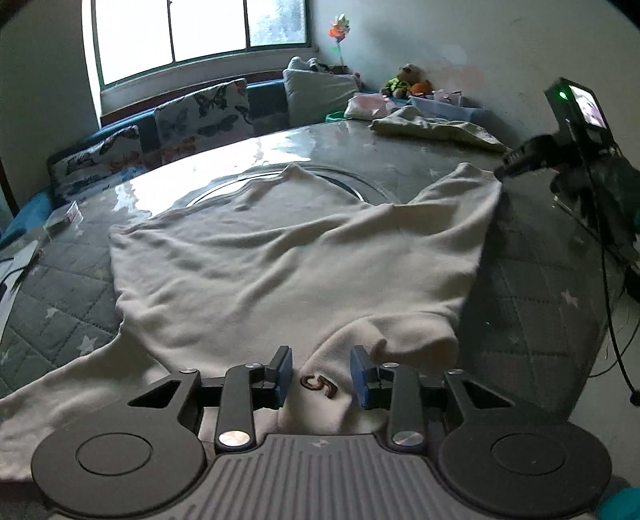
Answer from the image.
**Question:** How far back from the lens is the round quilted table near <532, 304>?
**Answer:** about 212 millimetres

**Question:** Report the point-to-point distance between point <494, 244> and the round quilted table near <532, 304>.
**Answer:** about 87 millimetres

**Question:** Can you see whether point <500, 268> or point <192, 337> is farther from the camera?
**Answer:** point <500, 268>

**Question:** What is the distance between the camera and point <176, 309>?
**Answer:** about 217 millimetres

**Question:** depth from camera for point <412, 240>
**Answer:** about 263 millimetres

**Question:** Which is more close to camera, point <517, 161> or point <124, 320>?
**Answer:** point <124, 320>

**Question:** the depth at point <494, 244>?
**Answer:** about 276 millimetres

